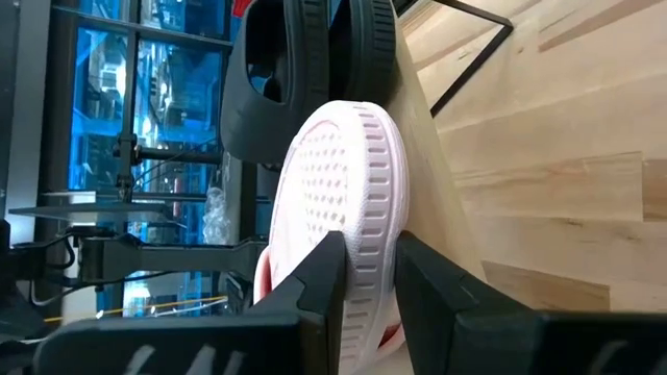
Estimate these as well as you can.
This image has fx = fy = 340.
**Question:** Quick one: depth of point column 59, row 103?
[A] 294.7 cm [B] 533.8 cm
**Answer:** [A] 294.7 cm

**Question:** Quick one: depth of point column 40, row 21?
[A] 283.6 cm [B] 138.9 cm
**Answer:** [A] 283.6 cm

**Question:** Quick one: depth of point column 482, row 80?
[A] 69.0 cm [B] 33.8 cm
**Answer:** [B] 33.8 cm

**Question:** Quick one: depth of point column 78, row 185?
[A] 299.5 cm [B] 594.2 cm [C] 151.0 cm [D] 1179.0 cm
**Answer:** [A] 299.5 cm

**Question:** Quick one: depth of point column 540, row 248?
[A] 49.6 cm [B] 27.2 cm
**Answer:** [B] 27.2 cm

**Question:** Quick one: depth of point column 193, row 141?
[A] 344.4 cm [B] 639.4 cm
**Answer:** [A] 344.4 cm

